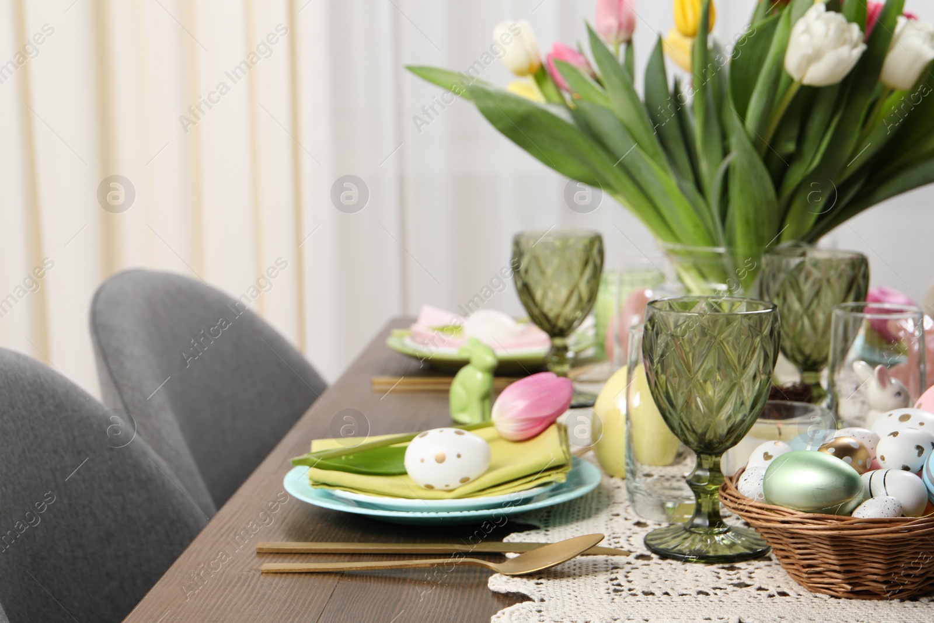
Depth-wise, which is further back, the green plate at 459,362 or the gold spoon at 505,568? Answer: The green plate.
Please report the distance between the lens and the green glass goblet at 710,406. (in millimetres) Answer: ~798 millimetres.
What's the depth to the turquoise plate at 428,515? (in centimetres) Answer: ~84.2 centimetres.
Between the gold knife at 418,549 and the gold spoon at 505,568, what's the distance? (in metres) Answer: ~0.058 metres.
